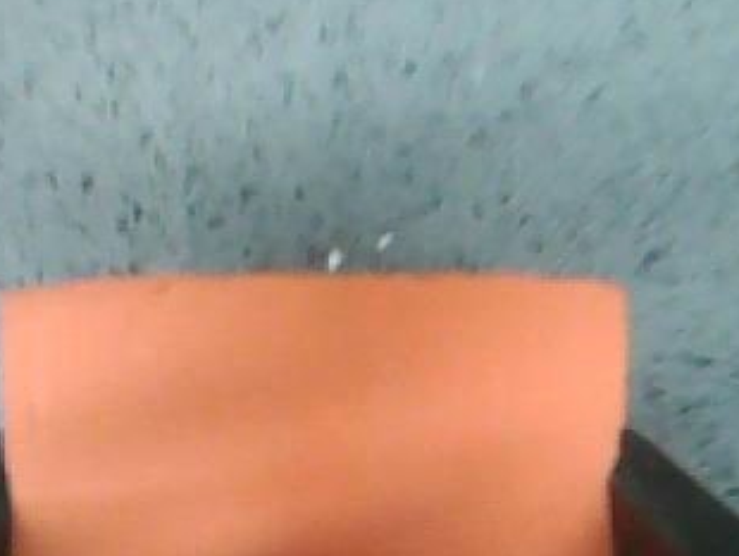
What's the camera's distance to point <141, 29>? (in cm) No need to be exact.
20
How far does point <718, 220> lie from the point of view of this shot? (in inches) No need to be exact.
8
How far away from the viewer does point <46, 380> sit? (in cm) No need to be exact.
10
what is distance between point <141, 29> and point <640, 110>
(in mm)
88
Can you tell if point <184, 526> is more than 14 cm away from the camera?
No
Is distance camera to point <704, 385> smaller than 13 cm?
No
